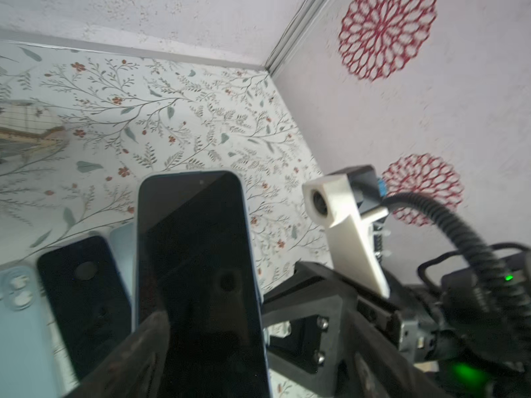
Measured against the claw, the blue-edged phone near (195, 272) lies left.
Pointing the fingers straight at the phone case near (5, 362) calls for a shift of 247 millimeters to the left and 146 millimeters down.
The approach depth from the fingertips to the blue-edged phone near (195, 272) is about 42 millimeters.
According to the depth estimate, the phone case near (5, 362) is 217 millimeters from the camera.
